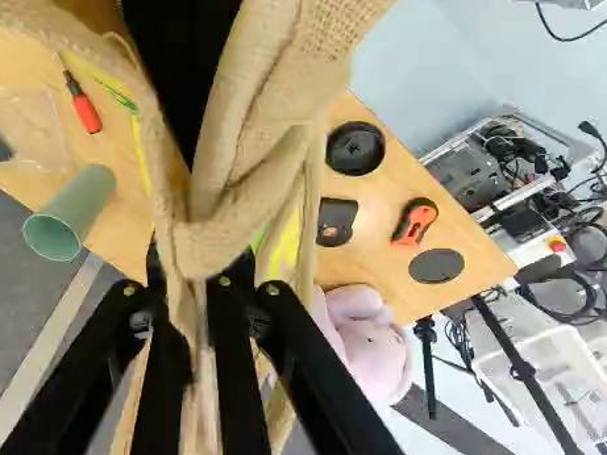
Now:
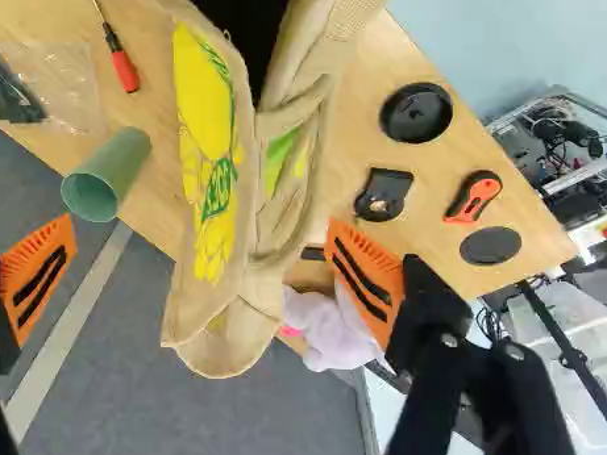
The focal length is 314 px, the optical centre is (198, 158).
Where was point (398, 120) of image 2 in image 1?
[339, 155]
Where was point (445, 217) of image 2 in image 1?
[391, 241]
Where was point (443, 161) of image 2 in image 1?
[383, 190]
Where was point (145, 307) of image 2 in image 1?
hidden
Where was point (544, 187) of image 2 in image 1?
[495, 203]
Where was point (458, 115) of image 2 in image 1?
[393, 149]
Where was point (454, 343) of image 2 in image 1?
on the gripper
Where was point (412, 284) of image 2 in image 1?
moved
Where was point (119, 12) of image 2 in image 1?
[78, 61]
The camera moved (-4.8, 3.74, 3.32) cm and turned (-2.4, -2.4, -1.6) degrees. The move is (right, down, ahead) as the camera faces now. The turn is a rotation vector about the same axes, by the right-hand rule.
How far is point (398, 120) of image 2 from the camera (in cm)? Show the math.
Same point in image 1: (339, 155)
Lens distortion: small
Corrected for the turn = (339, 155) rotated by (2.4, 2.4, 1.6) degrees = (355, 146)
Shift in x = 355 - 398 = -43 px
Pixels from centre = 355 - 198 = 157 px
Depth = (focal length * move right - pixels from centre * move ahead) / shift = (314 * (-4.8) - 157 * 3.32) / (-43) = (-1507.2 - 521.24) / (-43) = -2028.44 / (-43) = 47.2 cm
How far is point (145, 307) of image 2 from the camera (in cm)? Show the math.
Same point in image 1: hidden, so can't triangulate
Estimated depth ≈ 65.0 cm
